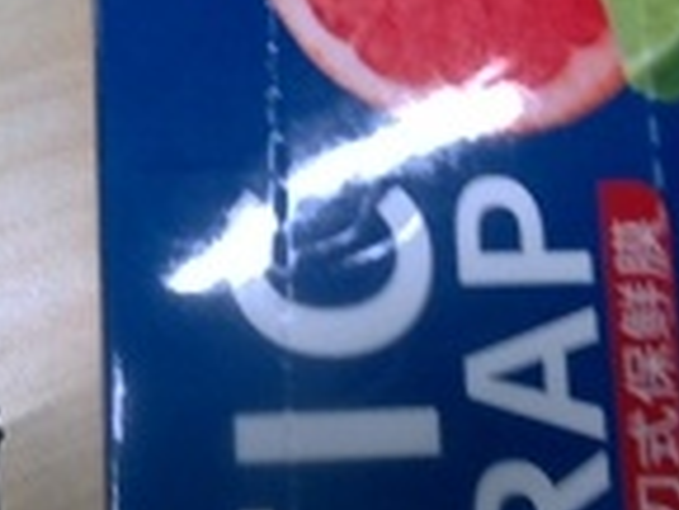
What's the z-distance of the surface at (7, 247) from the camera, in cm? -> 11.7 centimeters
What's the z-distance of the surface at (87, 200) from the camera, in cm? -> 12.1 centimeters
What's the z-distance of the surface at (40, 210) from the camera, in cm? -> 11.9 centimeters
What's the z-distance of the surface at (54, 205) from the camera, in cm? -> 12.0 centimeters
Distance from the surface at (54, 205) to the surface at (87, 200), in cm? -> 0.4 centimeters
